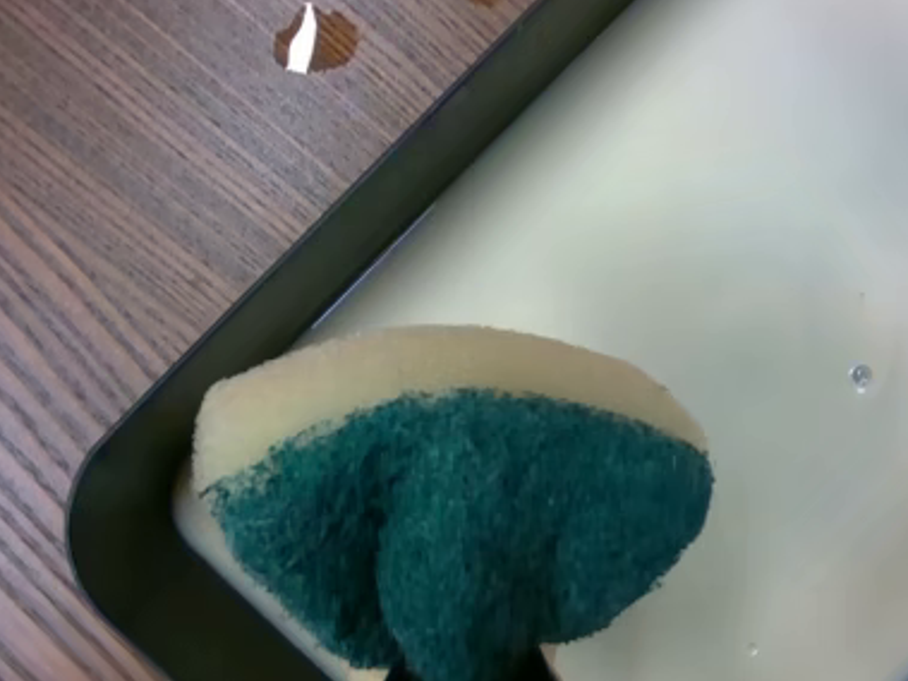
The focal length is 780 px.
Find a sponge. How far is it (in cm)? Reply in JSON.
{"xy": [456, 475], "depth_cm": 7.9}
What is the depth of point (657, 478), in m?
0.087
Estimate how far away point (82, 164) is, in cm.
18.4
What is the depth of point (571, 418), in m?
0.082
